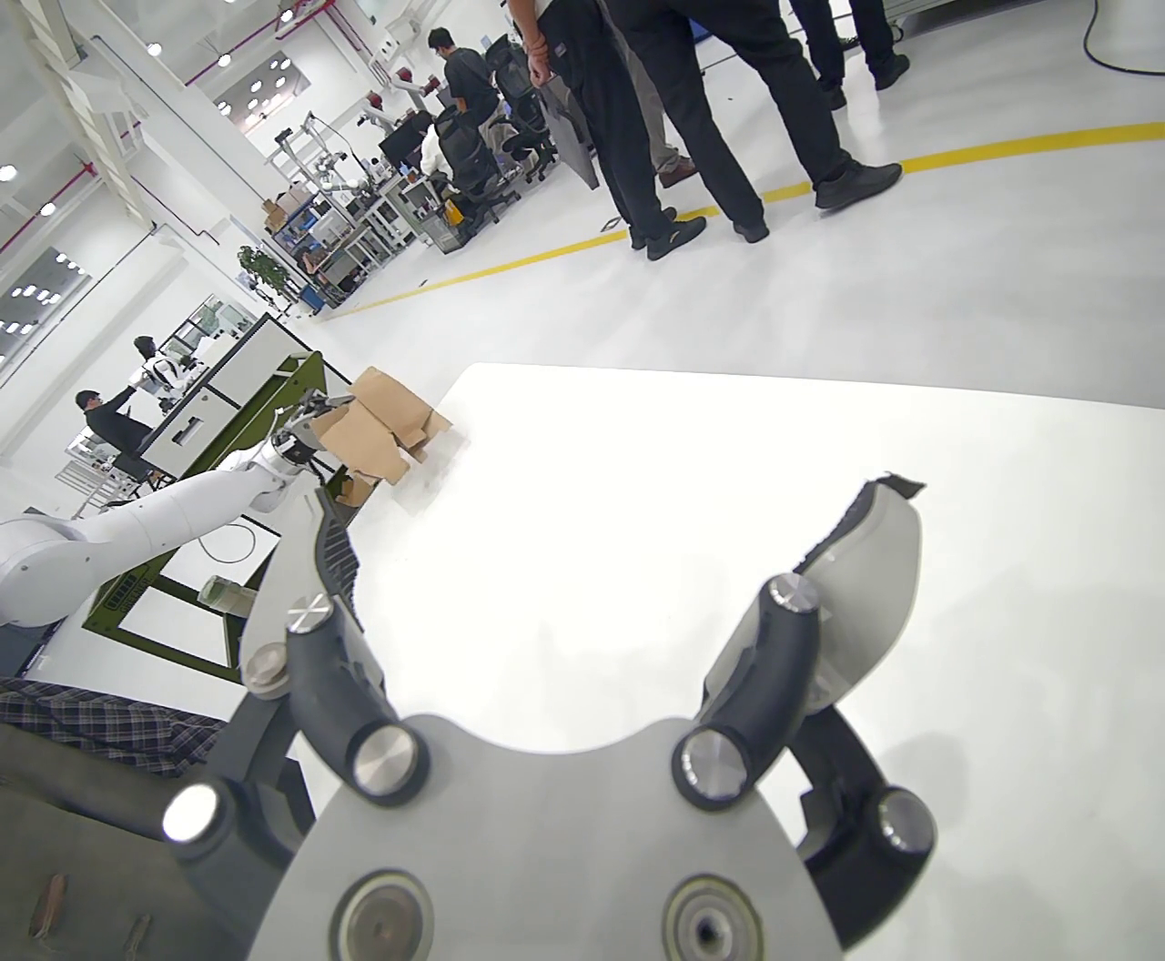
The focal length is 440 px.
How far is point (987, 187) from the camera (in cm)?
115.5
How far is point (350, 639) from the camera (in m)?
0.077
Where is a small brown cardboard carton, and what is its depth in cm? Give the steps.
Pixel: (386, 419)
Edges: (344, 462), (415, 395)
Span in the image = √((415 - 344)² + (462 - 395)²) = 98 px
True span ≈ 14.6 cm
Depth = focal length · true span / span in the image = 440 · 14.6 / 98 = 65.6 cm
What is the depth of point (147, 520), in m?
0.572
